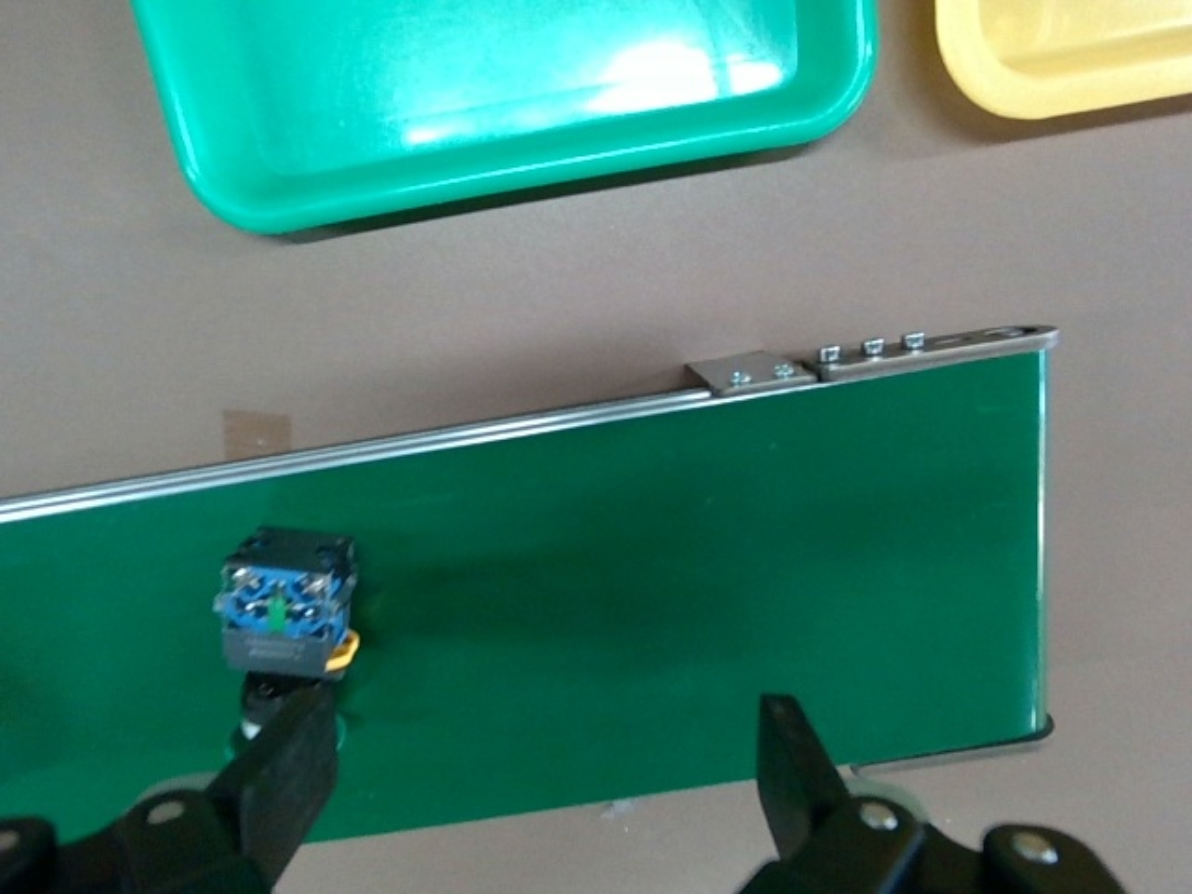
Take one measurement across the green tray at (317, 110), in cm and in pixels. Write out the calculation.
Physical size ≈ 24.2 cm
Edge pixels: (166, 116), (846, 116)
Apparent size = 846 − 166 = 680 px
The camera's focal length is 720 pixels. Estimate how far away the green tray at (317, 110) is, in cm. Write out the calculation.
Depth = focal length × physical size / apparent size = 720 × 24.2 / 680 = 25.6 cm
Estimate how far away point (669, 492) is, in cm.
24.4
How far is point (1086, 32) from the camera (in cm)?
26.9
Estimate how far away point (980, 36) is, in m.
0.245
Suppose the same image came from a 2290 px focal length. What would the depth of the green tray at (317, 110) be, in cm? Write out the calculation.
Depth = focal length × physical size / apparent size = 2290 × 24.2 / 680 = 81.5 cm
